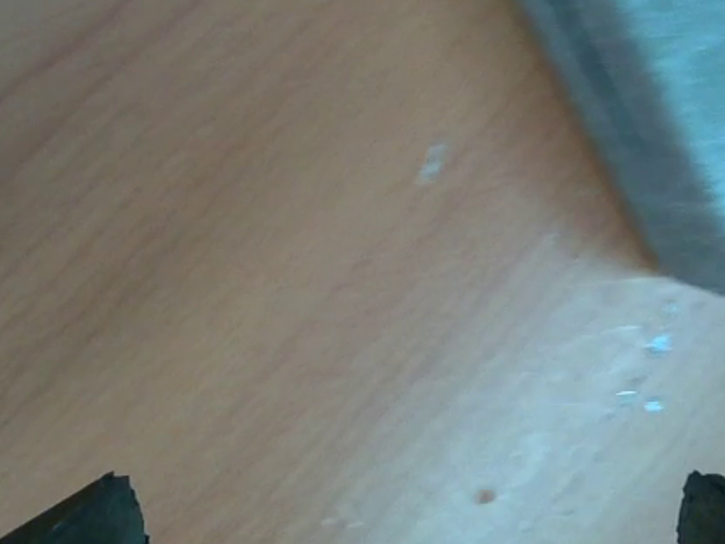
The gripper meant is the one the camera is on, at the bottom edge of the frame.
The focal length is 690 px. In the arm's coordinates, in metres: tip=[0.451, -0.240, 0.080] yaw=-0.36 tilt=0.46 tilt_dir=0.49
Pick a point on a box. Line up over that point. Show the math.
Box: at (722, 39)
Where the gripper would land: (321, 397)
Error right in the picture ~ 0.074 m
Error up in the picture ~ 0.076 m
Picture right, in the arm's axes = (cos(yaw), sin(yaw)) = (cos(-0.36), sin(-0.36)) = (0.936, -0.352)
Picture up, in the arm's axes = (-sin(yaw), cos(yaw)) = (0.352, 0.936)
Move = error right * picture right + error up * picture up = 0.074 * (0.936, -0.352) + 0.076 * (0.352, 0.936) = (0.096, 0.045) m
New position = tip + move = (0.451, -0.240) + (0.096, 0.045) = (0.547, -0.195) m
Distance to move = sqrt(0.096**2 + 0.045**2) = 0.106 m
Lined up before moving (within 0.02 m)? 0.106 >= 0.02, so no
